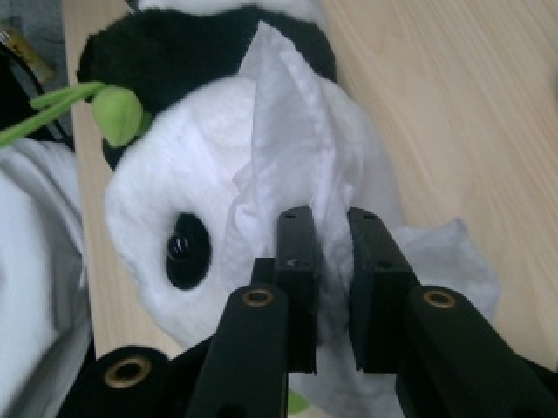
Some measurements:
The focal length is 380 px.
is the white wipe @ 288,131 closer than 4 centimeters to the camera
nope
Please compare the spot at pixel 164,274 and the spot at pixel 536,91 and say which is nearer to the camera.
the spot at pixel 164,274
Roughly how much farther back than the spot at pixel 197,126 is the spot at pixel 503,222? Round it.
9 centimeters
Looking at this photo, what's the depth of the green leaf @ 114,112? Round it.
13 centimeters
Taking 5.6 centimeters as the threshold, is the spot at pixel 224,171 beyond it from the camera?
yep
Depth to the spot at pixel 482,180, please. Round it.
24 centimeters
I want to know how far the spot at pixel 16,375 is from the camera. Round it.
27 centimeters
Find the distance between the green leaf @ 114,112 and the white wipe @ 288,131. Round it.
8 centimeters
